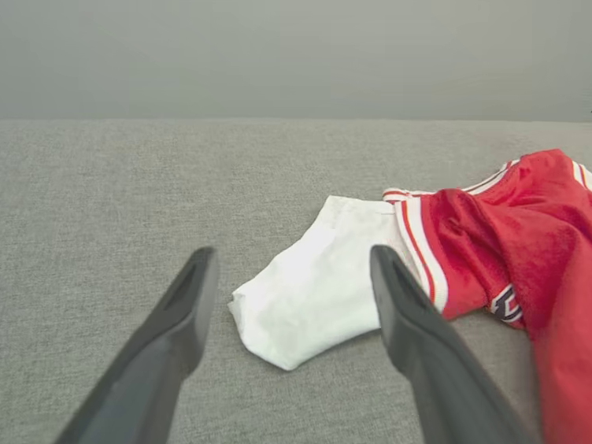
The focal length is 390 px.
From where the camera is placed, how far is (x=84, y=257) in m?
0.218

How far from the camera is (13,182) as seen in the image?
0.252 m

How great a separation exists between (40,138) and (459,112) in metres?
0.642

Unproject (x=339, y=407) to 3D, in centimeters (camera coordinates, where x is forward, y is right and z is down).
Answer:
(18.7, 2.1, 9.1)

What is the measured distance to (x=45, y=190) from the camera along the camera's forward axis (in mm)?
250

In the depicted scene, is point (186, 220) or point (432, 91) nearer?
point (186, 220)

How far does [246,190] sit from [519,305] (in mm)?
191

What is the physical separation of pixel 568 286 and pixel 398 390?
4.21 inches

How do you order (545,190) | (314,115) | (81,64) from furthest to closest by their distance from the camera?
(314,115) → (81,64) → (545,190)

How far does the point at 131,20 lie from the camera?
1.556 ft

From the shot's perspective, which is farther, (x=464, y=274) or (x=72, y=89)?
(x=72, y=89)

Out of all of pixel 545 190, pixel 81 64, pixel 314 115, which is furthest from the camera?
pixel 314 115

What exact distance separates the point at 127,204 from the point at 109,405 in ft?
0.700

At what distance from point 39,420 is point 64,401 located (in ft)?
0.039

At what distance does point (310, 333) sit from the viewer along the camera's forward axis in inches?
7.59

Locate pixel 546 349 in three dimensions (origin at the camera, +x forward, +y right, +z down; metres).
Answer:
(0.202, 0.131, 0.066)

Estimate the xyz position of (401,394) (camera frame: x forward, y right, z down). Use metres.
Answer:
(0.197, 0.054, 0.089)

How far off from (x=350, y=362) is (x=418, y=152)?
0.767 feet

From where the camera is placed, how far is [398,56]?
589 millimetres

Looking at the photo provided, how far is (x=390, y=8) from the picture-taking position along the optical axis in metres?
0.534

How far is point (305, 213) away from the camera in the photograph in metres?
0.274

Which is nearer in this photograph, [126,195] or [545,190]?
[126,195]

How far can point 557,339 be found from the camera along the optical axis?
0.198 m
